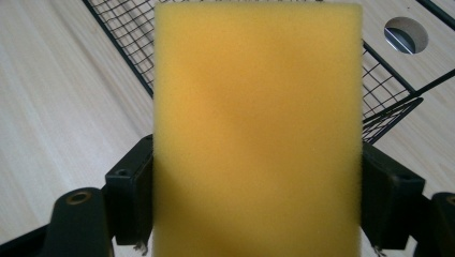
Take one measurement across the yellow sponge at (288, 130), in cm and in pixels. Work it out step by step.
Real size ≈ 6.5 cm
Endpoints: (155, 129), (361, 131)
Size in the image = √((361 - 155)² + (131 - 129)²) = 206 px
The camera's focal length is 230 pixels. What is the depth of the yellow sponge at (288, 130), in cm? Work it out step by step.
Depth = focal length · real size / size in the image = 230 · 6.5 / 206 = 7.3 cm
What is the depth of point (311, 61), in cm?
7.0
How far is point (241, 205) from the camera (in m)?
0.072
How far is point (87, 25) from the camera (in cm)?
25.5
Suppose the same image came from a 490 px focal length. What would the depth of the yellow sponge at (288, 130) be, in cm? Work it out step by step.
Depth = focal length · real size / size in the image = 490 · 6.5 / 206 = 15.5 cm
